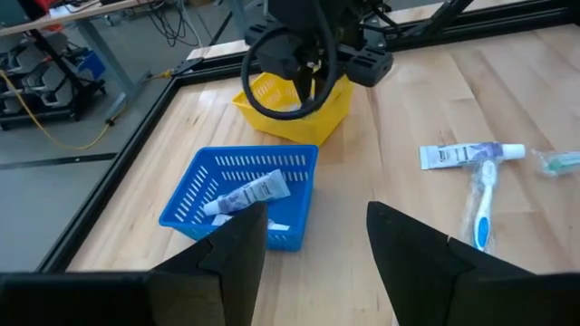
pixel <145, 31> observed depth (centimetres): 371
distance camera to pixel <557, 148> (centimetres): 32
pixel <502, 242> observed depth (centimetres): 27
